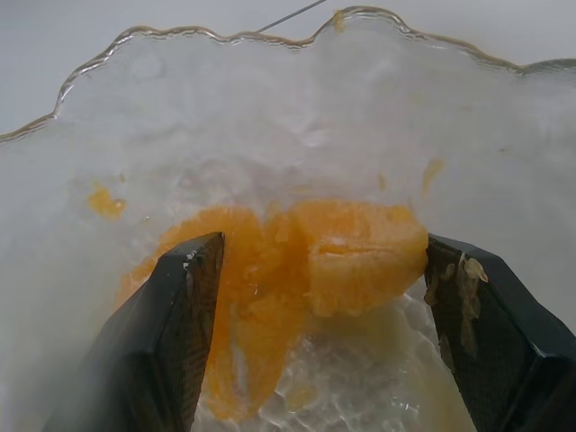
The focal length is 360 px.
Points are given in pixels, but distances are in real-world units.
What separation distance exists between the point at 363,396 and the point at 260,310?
0.038 m

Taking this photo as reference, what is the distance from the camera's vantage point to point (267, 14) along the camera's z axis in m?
0.164

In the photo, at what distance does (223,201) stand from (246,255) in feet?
0.103

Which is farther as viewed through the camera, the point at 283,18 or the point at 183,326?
the point at 283,18

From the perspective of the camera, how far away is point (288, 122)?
140 mm

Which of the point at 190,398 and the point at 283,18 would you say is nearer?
the point at 190,398

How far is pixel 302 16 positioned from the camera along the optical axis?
162mm

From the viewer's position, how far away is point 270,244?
0.105 m

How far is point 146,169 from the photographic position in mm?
133

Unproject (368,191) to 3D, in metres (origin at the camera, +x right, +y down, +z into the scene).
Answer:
(0.030, -0.010, 0.128)

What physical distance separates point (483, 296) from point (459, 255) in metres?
0.012

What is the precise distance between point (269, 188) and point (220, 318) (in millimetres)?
50

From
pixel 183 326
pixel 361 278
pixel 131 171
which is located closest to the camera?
pixel 183 326

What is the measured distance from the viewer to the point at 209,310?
0.091m

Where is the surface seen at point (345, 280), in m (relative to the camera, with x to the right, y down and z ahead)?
(0.015, 0.016, 0.089)

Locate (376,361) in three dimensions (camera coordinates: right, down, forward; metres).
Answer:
(0.026, 0.042, 0.102)

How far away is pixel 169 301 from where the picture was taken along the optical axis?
0.208 feet

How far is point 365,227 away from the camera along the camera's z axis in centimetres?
9.4

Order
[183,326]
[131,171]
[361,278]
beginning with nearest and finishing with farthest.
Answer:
1. [183,326]
2. [361,278]
3. [131,171]

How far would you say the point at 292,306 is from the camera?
0.102 m

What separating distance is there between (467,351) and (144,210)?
0.362 ft

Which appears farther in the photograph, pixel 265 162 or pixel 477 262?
pixel 265 162

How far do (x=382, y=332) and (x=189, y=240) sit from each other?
0.063 meters
